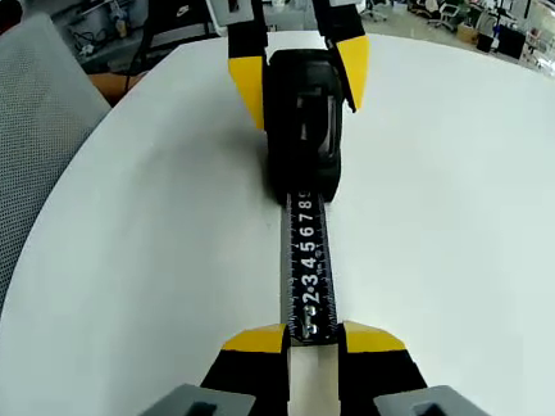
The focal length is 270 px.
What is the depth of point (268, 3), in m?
0.97
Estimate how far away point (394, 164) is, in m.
0.21
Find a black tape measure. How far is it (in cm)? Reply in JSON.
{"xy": [313, 311], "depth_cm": 11.8}
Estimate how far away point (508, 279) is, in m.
0.14
